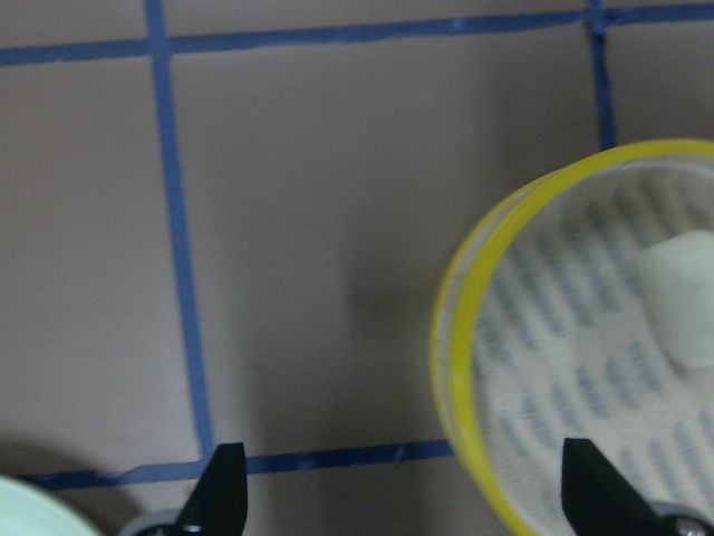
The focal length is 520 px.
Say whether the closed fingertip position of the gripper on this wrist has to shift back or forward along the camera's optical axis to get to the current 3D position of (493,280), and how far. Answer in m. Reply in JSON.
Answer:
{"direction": "forward", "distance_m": 0.108}

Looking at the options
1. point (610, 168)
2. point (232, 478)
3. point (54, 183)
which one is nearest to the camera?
point (232, 478)

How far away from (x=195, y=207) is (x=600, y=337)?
23.1 cm

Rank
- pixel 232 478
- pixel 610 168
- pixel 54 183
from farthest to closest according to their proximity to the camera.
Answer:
pixel 54 183, pixel 610 168, pixel 232 478

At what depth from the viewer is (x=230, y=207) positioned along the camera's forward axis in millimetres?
290

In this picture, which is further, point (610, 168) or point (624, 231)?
point (624, 231)

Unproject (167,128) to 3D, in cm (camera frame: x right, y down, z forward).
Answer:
(-10.7, -7.9, 28.8)

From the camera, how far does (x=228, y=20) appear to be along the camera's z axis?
28.8cm

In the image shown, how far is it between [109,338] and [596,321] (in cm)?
26.6

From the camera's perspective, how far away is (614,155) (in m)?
0.231

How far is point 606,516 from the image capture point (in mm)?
121

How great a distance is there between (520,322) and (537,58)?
149mm

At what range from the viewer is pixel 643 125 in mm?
294

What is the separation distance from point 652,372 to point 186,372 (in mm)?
252

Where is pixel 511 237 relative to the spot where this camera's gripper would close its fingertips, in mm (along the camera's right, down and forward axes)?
(54, -72, 66)

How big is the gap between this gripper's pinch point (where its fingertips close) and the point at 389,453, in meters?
0.142

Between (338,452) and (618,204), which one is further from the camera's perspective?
(338,452)

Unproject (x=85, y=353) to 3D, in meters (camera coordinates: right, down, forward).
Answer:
(-0.154, 0.047, 0.289)

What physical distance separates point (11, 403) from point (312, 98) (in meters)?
0.240

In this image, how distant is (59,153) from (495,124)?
9.61 inches

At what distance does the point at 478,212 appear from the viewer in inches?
11.53

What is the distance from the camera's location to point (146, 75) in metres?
0.287

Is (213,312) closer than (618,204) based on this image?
No

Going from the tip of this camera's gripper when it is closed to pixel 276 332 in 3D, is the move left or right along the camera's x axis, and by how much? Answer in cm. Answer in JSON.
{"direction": "left", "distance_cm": 6.0}

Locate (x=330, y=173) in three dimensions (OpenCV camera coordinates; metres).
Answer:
(-0.016, -0.054, 0.291)

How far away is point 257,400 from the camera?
0.958 feet

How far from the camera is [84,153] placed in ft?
0.943
